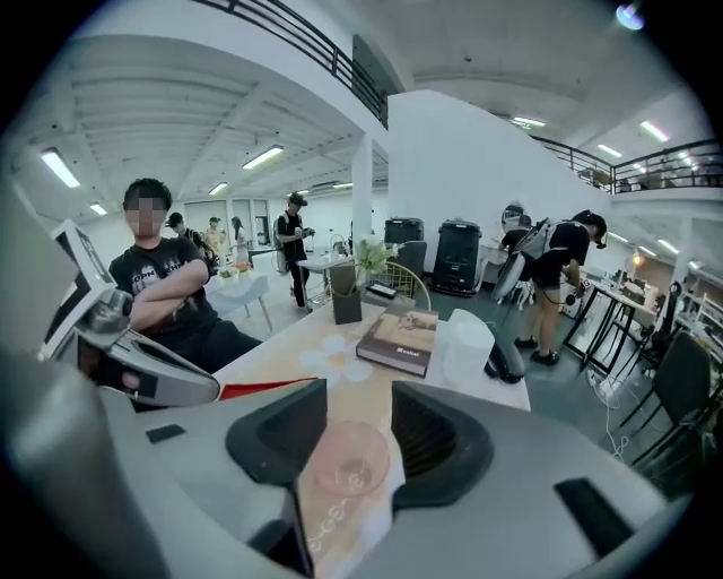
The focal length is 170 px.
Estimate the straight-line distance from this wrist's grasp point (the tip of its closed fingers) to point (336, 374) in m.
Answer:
0.256

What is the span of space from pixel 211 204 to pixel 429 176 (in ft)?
18.485

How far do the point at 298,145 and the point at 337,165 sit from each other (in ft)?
4.009

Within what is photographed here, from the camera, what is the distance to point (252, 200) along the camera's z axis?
14.003 feet

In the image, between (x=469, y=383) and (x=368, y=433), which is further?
(x=469, y=383)

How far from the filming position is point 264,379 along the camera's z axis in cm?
31.1

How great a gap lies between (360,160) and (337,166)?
6.269ft

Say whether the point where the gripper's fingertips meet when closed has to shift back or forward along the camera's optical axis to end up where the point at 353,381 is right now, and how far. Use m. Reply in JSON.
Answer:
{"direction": "forward", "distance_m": 0.210}

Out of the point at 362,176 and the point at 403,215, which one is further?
the point at 403,215

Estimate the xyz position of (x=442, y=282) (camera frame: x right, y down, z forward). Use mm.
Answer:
(1233, -182, 2440)

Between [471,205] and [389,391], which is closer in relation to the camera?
[389,391]

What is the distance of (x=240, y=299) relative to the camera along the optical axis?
1.546m

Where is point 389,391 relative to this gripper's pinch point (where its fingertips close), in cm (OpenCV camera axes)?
(6.0, 13.0, 18.5)

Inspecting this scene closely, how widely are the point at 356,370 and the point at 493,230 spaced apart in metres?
3.226

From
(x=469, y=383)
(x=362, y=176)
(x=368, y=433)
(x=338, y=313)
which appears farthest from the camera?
(x=362, y=176)

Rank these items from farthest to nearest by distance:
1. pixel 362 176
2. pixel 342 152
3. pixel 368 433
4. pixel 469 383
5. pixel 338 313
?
pixel 342 152, pixel 362 176, pixel 338 313, pixel 469 383, pixel 368 433

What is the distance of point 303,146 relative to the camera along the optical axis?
2.547 metres

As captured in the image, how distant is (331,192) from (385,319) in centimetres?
529.7

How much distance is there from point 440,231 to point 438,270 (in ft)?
1.916

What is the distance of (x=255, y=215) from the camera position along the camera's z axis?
14.734ft

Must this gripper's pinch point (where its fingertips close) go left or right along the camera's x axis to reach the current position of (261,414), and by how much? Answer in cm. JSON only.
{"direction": "left", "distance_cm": 3.2}

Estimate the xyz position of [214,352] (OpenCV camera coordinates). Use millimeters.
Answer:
(-545, 215, 500)

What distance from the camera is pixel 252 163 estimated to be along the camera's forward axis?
2274 millimetres

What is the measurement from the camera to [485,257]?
90.29 inches

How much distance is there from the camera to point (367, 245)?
0.522m

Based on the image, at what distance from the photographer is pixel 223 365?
1.649 ft

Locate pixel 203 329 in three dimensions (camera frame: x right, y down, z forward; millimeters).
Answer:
(-624, 141, 530)
